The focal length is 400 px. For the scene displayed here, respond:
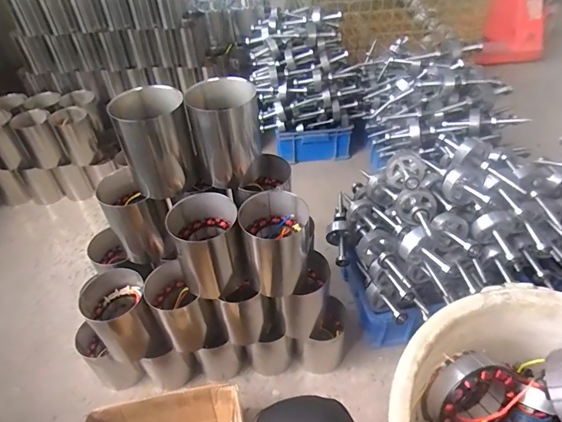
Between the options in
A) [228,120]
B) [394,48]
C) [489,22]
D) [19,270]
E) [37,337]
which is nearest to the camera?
[228,120]

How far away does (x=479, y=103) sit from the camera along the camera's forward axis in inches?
42.46

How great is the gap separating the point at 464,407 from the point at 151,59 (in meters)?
1.341

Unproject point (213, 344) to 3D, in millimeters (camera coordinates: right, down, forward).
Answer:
(-145, 286, 846)

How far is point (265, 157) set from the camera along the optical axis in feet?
2.539

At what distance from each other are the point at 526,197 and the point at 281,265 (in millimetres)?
533

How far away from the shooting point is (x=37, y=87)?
1431 millimetres

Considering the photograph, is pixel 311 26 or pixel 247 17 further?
pixel 247 17

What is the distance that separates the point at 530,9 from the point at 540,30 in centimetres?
13.9

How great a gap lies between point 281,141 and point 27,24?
0.918 meters

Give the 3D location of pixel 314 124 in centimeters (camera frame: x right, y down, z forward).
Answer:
(12.5, -32.7, 149.0)

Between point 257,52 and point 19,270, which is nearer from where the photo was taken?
point 19,270

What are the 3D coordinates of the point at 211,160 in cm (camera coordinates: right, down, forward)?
(-12.8, -9.2, 72.4)

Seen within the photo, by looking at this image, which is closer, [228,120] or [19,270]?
[228,120]

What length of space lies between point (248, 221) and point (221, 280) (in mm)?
124

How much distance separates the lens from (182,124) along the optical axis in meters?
0.681

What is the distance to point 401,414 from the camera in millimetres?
432

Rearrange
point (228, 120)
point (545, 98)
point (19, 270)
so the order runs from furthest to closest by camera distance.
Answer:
point (545, 98), point (19, 270), point (228, 120)

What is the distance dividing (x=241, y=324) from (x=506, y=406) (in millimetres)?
476

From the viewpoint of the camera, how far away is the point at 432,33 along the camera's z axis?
6.069ft

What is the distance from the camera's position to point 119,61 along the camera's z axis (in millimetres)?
1365

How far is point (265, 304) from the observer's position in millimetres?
838

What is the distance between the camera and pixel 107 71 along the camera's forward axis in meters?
1.374
